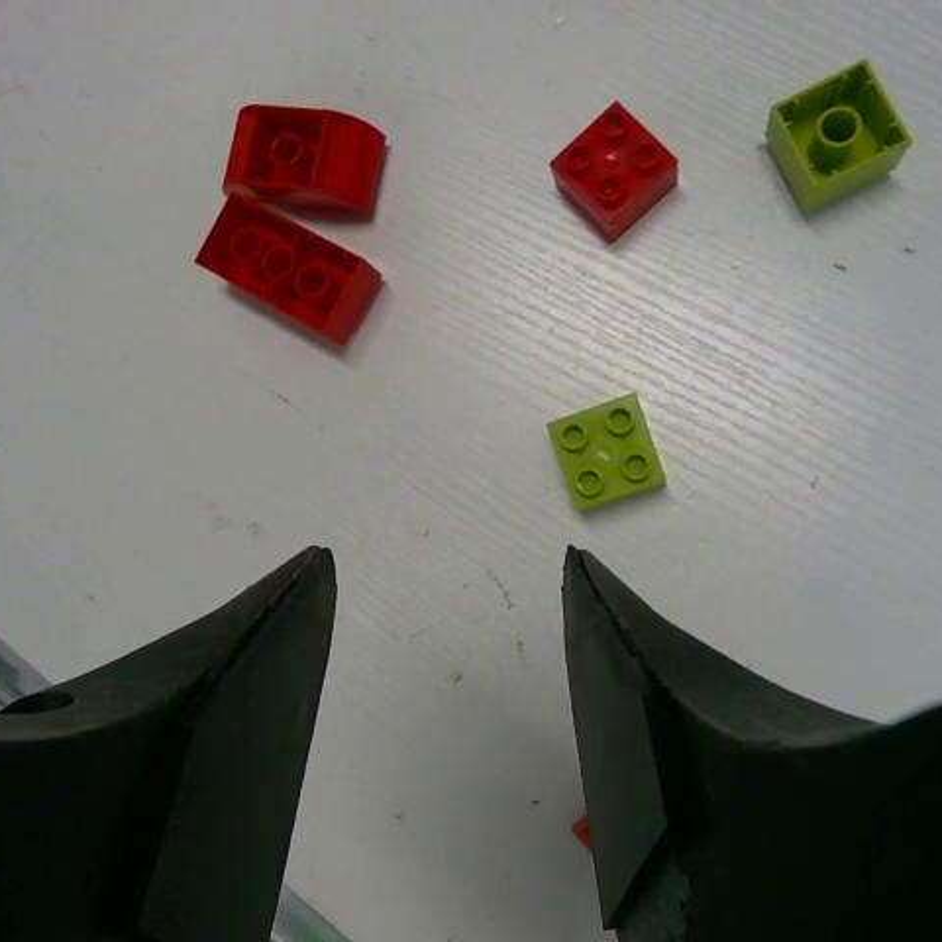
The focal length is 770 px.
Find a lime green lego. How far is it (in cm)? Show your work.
Position in the image: (838, 136)
Endpoints: (810, 87), (862, 186)
Size in pixels = sqrt((862 - 810)^2 + (186 - 87)^2) = 112 px
Real size: about 3.6 cm
Distance = focal length * real size / size in pixels = 770 * 3.6 / 112 = 24.8 cm
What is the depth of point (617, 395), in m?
0.28
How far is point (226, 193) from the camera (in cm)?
30.7
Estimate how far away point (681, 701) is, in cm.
7.8
